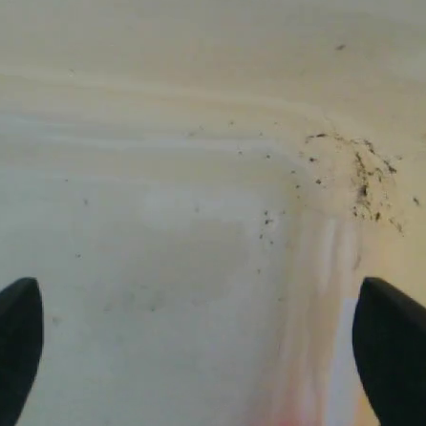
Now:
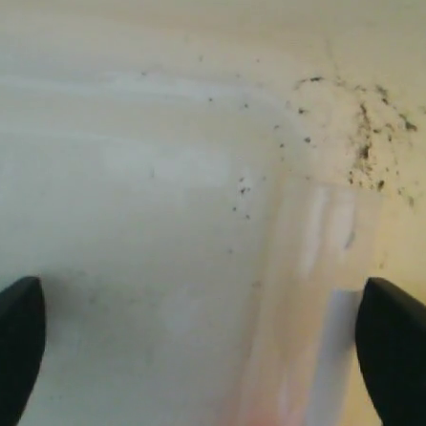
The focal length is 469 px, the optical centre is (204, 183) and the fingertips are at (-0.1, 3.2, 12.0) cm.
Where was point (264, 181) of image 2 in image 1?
[284, 214]
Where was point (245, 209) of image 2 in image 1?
[270, 237]
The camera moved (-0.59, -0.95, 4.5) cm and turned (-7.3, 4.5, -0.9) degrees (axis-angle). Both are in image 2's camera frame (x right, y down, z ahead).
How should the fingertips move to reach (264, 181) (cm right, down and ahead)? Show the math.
Match in image 1: (284, 214)
Lens distortion: small
Corrected for the turn = (284, 214) rotated by (7.3, -4.5, 0.9) degrees = (246, 155)
Parallax in y = 155 - 181 = -26 px
Pixels from centre = 155 - 183 = -28 px
Depth = (focal length · move down - pixels from centre · move ahead) / parallax = (469 · (-0.95) - (-28) · 4.5) / (-26) = (-445.55 - (-126)) / (-26) = -319.55 / (-26) = 12.3 cm
Right of the camera = (x - centre x) · depth / focal length = (264 - 204) · 12.3 / 469 = 1.6 cm
Down from the camera = (y - centre y) · depth / focal length = (181 - 183) · 12.3 / 469 = -0.1 cm
From the fingertips = (right, down, depth) - fingertips = (1.6, -0.1, 12.3) - (-0.1, 3.2, 12.0) = (1.7, -3.3, 0.3) cm
Would the fingertips close on that exact spot? no
